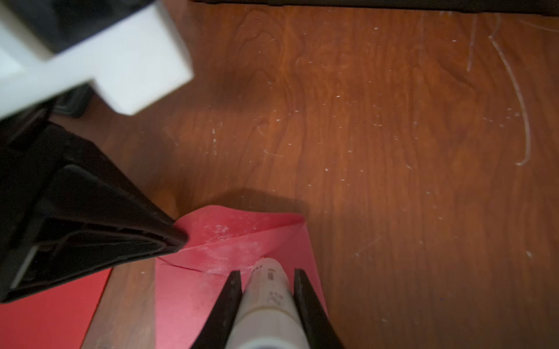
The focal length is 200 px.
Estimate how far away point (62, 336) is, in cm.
12.7
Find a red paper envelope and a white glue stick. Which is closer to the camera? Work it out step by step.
Red paper envelope: at (233, 236), depth ≈ 13.7 cm
White glue stick: at (266, 326), depth ≈ 5.3 cm
Compare the depths: 5.3 < 13.7
Closer to the camera: white glue stick
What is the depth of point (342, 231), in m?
0.139
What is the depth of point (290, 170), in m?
0.154
